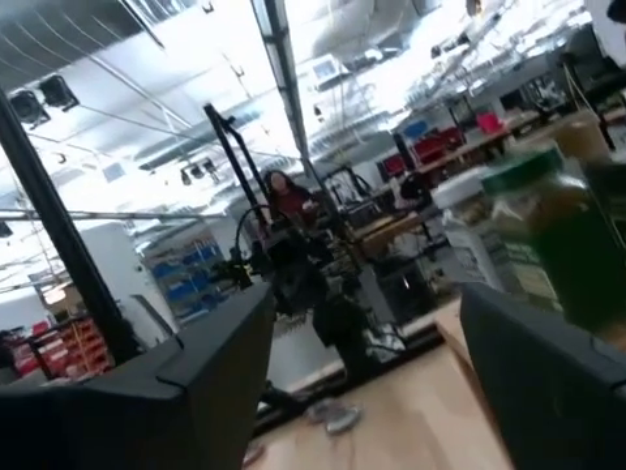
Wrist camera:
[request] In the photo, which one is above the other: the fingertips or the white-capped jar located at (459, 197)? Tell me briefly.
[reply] The white-capped jar located at (459, 197) appears above the fingertips in the photo.
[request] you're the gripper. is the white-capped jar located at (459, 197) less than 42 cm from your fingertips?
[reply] yes
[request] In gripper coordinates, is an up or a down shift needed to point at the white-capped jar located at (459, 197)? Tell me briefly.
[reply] The gripper should go down.
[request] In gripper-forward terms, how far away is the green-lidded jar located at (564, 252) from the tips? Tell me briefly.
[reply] Still 10.9 cm.
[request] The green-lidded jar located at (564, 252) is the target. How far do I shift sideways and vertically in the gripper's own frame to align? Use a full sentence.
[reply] It's 11.2 cm right and 3.2 cm down in the gripper's frame.
